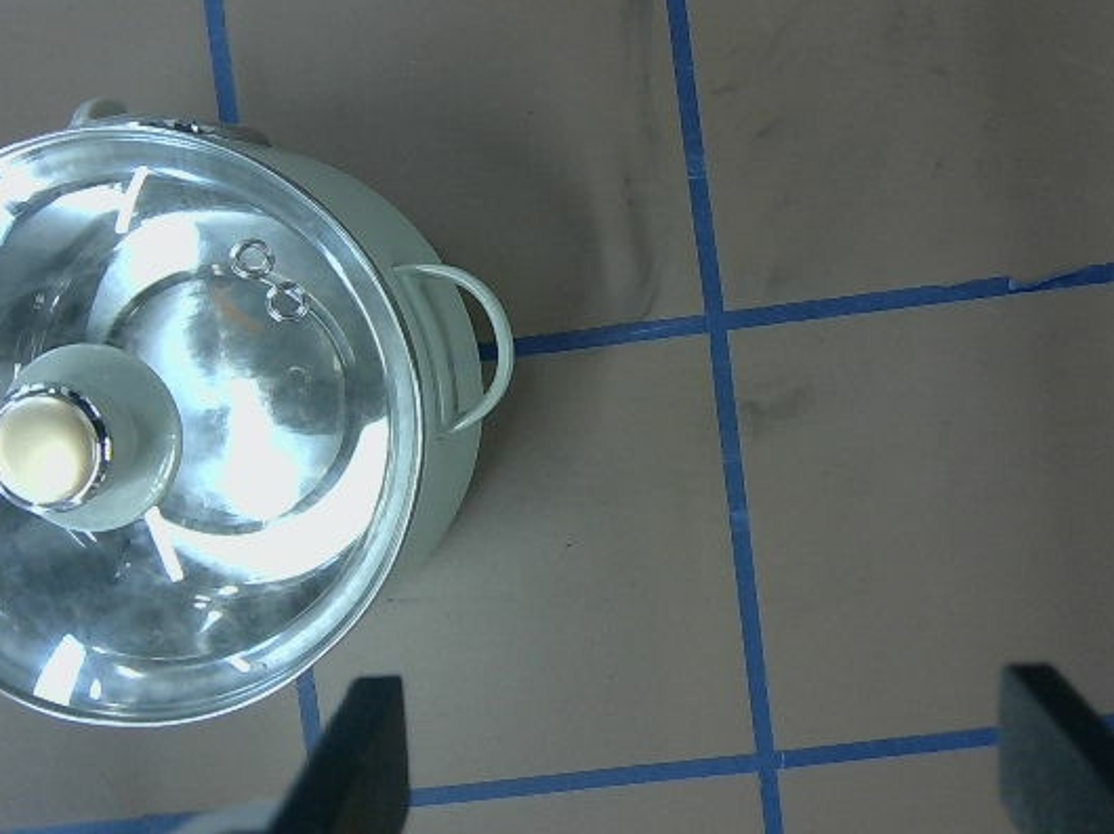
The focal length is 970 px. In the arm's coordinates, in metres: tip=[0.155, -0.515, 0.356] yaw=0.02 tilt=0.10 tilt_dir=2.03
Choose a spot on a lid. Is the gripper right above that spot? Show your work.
Lid: pixel (209, 288)
Where the gripper would land: (678, 439)
Offset right in the image ~ -0.206 m
Offset up in the image ~ 0.079 m
Image right, in the arm's axes = (cos(yaw), sin(yaw)) = (cos(0.02), sin(0.02)) = (1.000, 0.020)
Image up, in the arm's axes = (-sin(yaw), cos(yaw)) = (-0.020, 1.000)
Move = offset right * image right + offset up * image up = -0.206 * (1.000, 0.020) + 0.079 * (-0.020, 1.000) = (-0.208, 0.075) m
Target = tip + move = (0.155, -0.515) + (-0.208, 0.075) = (-0.053, -0.440) m
Distance to move = sqrt((-0.208)**2 + 0.075**2) = 0.221 m
Lined up (within 0.02 m)? 0.221 >= 0.02, so no
